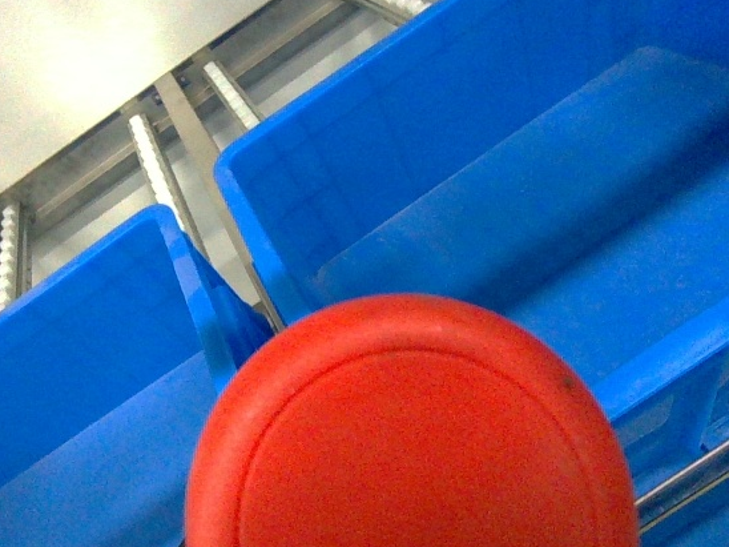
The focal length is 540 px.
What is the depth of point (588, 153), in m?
0.47
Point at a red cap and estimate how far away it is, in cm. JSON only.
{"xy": [405, 450], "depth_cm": 6.8}
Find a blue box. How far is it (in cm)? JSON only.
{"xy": [35, 449], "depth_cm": 51.8}
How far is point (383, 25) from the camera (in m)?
0.93
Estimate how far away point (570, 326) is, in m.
0.39
